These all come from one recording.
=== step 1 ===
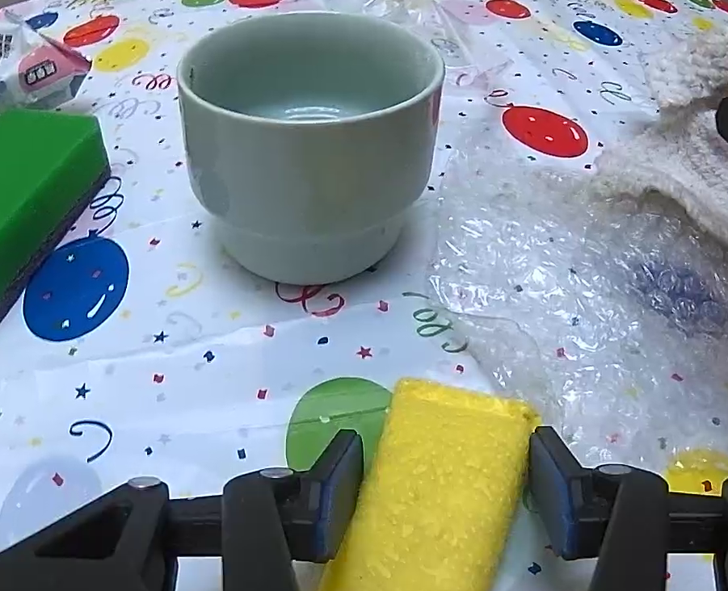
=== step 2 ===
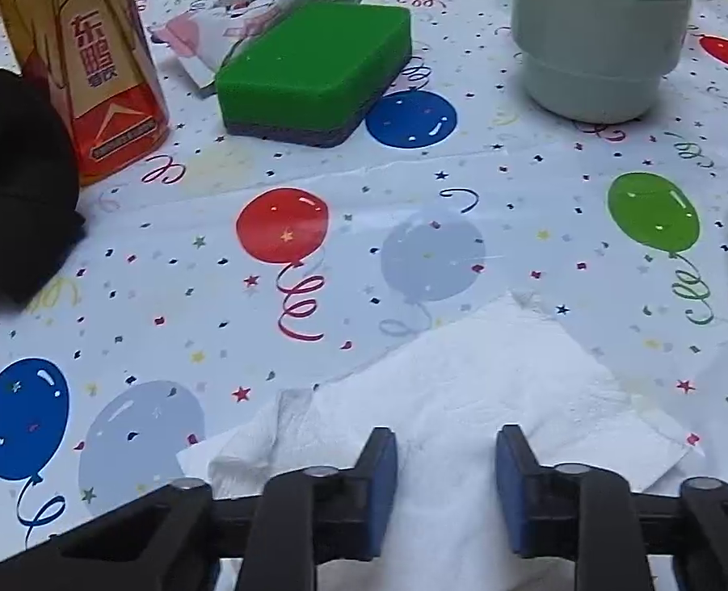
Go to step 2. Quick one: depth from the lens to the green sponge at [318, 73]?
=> roughly 26.8 cm
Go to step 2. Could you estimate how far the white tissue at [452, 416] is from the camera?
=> roughly 17.4 cm
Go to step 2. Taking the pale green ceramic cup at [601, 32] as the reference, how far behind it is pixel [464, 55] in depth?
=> roughly 10.5 cm
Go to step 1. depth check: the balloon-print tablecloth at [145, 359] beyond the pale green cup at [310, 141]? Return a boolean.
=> true
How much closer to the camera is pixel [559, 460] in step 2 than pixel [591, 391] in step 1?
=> 2.9 cm
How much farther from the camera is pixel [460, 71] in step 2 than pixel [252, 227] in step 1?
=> 13.1 cm
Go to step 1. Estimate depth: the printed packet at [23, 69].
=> roughly 25.5 cm
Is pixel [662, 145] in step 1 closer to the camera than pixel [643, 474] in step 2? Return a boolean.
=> false
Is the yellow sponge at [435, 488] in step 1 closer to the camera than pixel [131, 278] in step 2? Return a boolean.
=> true
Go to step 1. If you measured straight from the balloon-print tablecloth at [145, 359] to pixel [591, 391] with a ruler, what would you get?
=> roughly 14.9 cm
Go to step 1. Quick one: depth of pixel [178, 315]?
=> roughly 20.8 cm
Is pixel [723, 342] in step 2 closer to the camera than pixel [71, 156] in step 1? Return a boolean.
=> true
